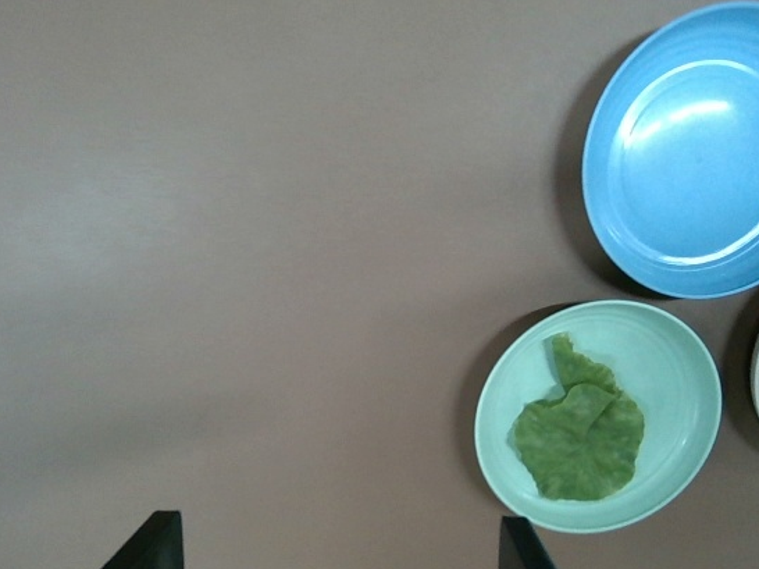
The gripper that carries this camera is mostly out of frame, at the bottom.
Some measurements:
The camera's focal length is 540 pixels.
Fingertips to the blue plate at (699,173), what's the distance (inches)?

15.7

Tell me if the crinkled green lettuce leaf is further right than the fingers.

Yep

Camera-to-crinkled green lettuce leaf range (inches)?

17.7

